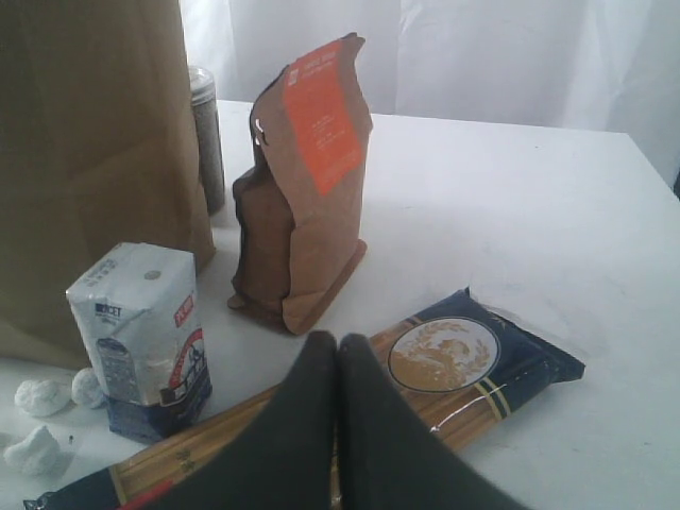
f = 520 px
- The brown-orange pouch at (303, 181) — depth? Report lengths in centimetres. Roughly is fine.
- It's roughly 32 cm from the lens.
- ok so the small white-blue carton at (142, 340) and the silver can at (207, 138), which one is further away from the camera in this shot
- The more distant is the silver can.
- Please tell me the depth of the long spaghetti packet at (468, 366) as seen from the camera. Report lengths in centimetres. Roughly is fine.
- Approximately 31 cm.
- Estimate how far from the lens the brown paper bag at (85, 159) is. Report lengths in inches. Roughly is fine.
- I'd estimate 11 in.
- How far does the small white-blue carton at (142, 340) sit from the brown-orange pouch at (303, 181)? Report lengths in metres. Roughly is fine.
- Approximately 0.13 m.
